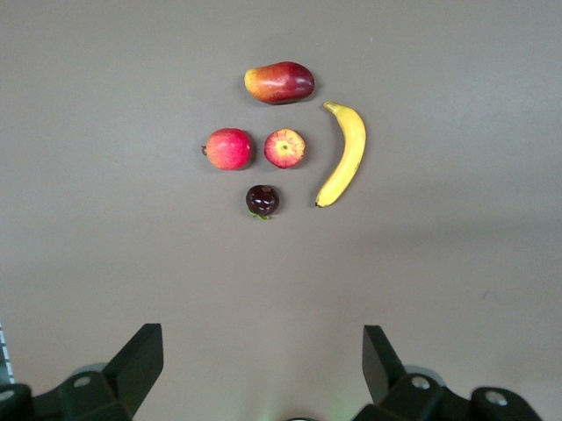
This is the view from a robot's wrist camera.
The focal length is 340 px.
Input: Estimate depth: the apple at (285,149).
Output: 58.2 cm from the camera.
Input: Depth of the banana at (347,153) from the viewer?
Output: It's about 60.2 cm away.
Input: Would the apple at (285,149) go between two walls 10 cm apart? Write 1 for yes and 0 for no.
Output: 1
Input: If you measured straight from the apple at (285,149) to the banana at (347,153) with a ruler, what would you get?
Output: About 11.1 cm.
